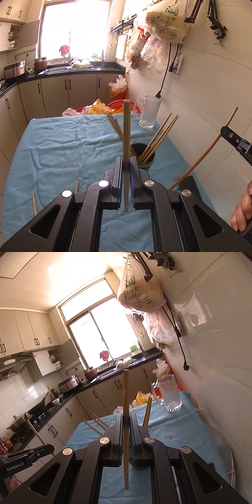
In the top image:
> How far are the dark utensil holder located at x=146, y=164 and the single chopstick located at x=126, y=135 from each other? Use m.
Somewhere around 0.221 meters.
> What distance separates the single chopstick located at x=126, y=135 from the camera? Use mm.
It's about 103 millimeters away.
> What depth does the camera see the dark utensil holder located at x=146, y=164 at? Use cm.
Depth: 29.6 centimeters.
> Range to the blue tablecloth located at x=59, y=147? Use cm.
The blue tablecloth located at x=59, y=147 sits about 40.1 centimeters away.
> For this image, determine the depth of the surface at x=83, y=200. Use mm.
About 60 millimeters.
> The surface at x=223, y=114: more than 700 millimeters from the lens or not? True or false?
false
